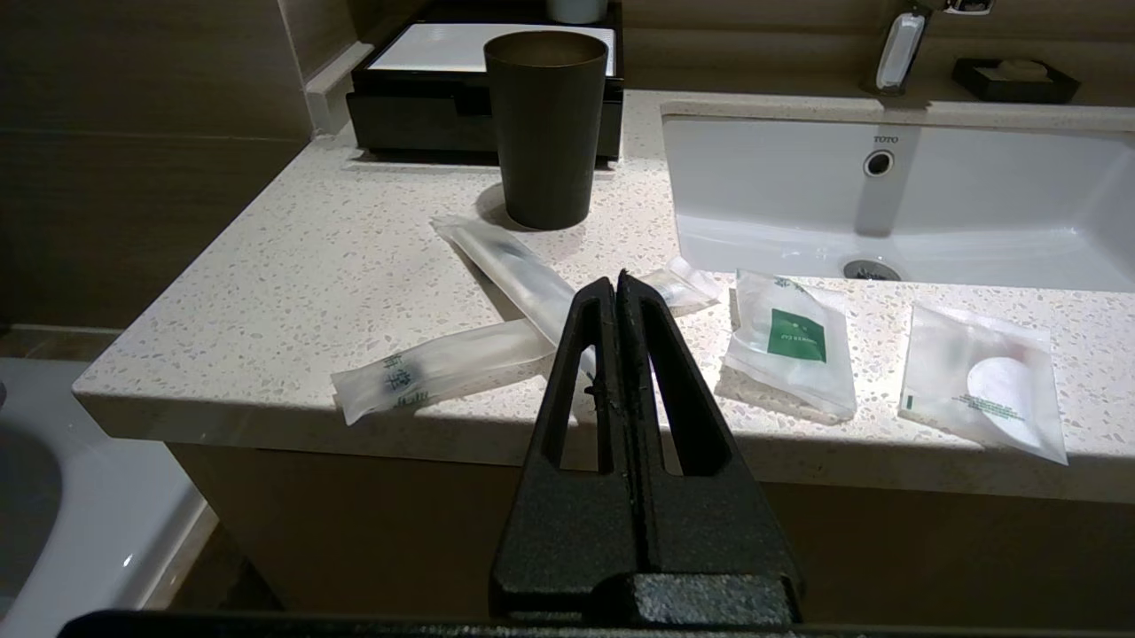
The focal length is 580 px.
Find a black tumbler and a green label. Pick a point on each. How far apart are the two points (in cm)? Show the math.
Black tumbler: pixel (550, 103), depth ≈ 33.1 cm
Green label: pixel (798, 333), depth ≈ 29.0 cm
Offset across the image ≈ 18.2 cm
Depth offset = 33.1 − 29.0 = 4.1 cm
Straight-line distance = √(offset across the image² + depth offset²) = √(18.2² + 4.1²) = 18.7 cm
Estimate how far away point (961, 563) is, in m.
0.348
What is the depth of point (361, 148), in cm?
46.6
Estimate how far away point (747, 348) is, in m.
0.290
